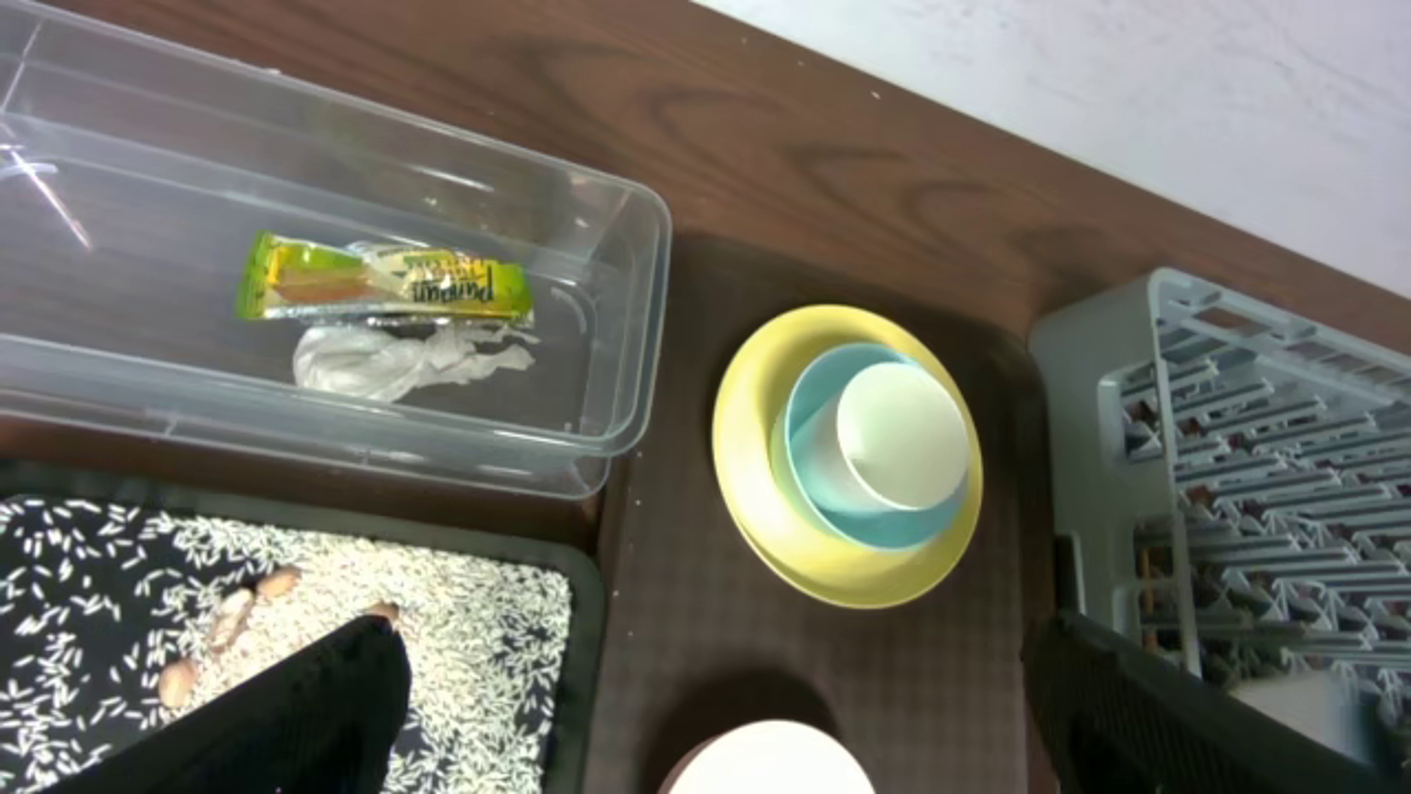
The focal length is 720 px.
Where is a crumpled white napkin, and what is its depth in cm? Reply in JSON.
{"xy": [406, 360], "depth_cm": 34.9}
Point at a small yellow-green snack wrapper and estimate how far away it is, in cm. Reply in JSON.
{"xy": [386, 281], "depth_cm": 36.5}
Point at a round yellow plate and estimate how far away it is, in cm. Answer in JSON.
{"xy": [750, 506], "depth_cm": 41.5}
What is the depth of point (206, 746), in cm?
6.0
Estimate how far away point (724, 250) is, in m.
0.469
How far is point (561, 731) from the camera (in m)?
0.349
